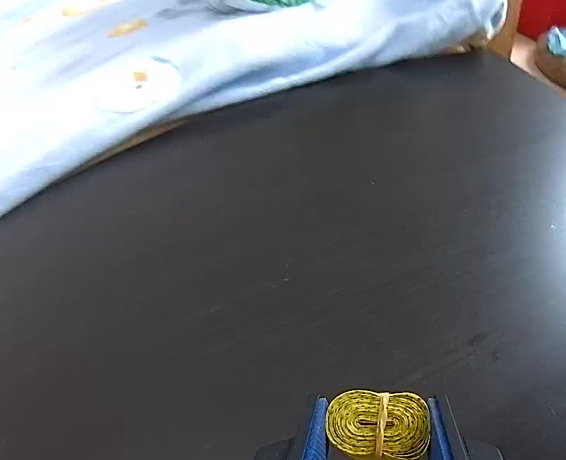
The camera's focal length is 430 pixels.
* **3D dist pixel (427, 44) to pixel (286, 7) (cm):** 16.0
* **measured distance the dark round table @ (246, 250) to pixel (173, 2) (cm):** 60.8
